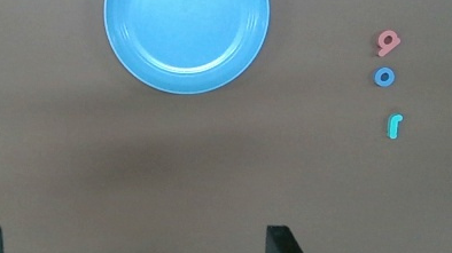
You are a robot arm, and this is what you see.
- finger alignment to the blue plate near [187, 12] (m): 0.039 right / 0.097 up
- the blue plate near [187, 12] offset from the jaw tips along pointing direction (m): 0.397
